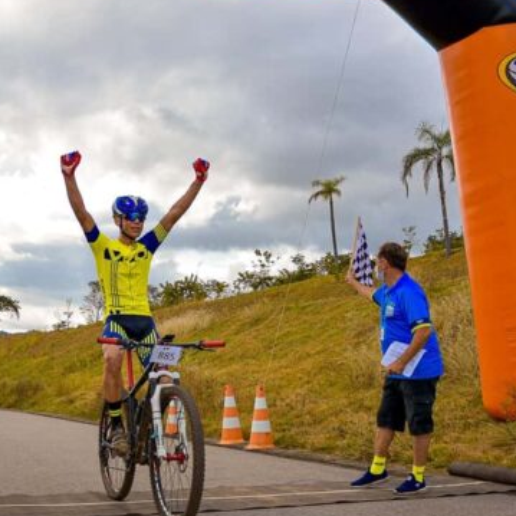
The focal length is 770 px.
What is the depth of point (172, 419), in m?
4.672
